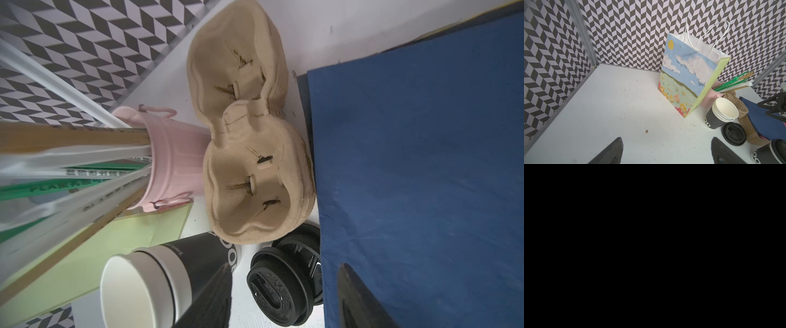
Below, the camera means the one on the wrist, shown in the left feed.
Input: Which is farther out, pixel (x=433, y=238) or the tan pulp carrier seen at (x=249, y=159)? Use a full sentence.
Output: Checking pixel (x=433, y=238) against the tan pulp carrier seen at (x=249, y=159), the farther from the camera turns out to be the tan pulp carrier seen at (x=249, y=159).
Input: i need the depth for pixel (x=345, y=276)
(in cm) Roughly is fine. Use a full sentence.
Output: The z-distance from the camera to pixel (x=345, y=276) is 8 centimetres.
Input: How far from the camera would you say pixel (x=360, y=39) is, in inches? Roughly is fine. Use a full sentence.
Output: From the viewpoint of this photo, pixel (x=360, y=39) is 7 inches away.
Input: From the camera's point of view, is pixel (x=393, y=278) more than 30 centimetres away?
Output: nope
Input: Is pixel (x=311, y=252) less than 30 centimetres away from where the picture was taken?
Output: yep
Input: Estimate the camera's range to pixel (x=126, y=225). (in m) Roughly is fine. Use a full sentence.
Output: Pixel (x=126, y=225) lies at roughly 0.22 metres from the camera.
